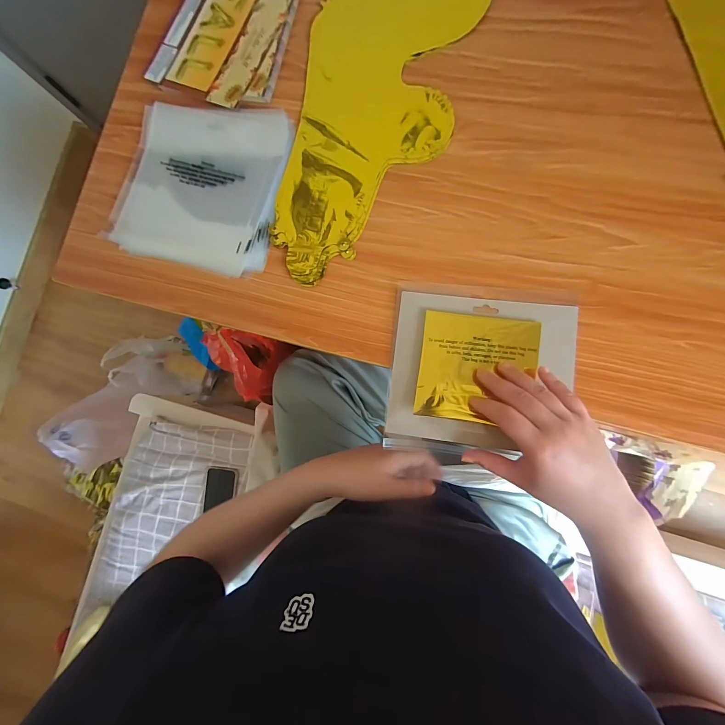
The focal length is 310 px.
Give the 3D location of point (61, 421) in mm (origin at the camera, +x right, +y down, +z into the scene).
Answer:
(-905, 176, 936)

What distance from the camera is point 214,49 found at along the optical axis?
42.3cm

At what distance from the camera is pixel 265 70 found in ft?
1.345

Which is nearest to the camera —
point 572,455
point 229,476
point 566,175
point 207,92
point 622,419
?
point 572,455

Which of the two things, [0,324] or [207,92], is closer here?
[207,92]

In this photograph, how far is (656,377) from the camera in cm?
32.0

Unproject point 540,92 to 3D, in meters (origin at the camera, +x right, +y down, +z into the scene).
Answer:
(0.212, -0.323, 0.371)

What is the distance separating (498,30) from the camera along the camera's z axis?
0.383 meters

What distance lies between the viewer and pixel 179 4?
1.452 feet

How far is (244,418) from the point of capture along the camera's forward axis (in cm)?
100.8

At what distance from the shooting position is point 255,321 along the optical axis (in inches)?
15.08

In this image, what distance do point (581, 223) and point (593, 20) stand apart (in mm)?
255

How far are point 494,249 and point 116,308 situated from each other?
1551 mm

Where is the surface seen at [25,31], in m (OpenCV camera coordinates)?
(-1.023, -1.002, 0.942)

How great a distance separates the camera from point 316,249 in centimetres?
38.6

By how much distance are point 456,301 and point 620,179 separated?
0.738ft

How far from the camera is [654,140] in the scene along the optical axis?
1.138 ft

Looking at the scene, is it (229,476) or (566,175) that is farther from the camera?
(229,476)

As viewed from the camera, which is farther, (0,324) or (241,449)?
(0,324)

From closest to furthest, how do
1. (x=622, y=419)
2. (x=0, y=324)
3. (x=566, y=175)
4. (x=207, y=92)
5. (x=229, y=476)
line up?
(x=622, y=419) → (x=566, y=175) → (x=207, y=92) → (x=229, y=476) → (x=0, y=324)

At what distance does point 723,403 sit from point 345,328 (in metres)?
0.396

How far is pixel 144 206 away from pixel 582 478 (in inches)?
23.09

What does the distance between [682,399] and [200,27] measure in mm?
752
